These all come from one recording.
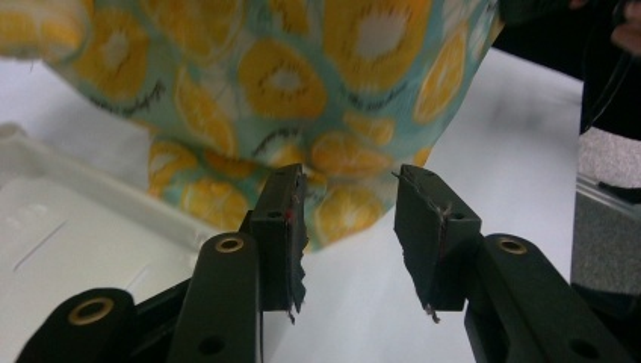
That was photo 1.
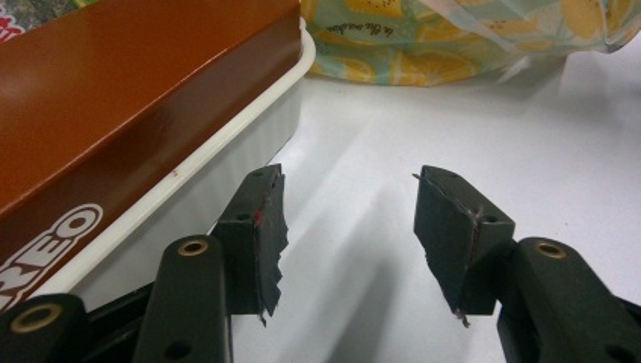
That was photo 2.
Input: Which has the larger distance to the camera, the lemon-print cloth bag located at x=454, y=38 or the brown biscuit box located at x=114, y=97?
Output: lemon-print cloth bag
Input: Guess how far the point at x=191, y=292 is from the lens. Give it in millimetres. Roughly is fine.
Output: 55
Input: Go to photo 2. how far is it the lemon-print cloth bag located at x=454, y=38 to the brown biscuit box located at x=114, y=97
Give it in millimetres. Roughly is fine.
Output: 154
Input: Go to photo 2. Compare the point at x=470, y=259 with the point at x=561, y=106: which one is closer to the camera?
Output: point at x=470, y=259
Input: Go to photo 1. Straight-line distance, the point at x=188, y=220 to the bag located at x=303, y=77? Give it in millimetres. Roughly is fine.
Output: 98
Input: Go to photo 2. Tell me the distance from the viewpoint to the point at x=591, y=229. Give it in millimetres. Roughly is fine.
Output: 137
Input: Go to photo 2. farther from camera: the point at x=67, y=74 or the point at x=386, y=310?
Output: point at x=386, y=310
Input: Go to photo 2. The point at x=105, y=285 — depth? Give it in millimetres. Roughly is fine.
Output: 81
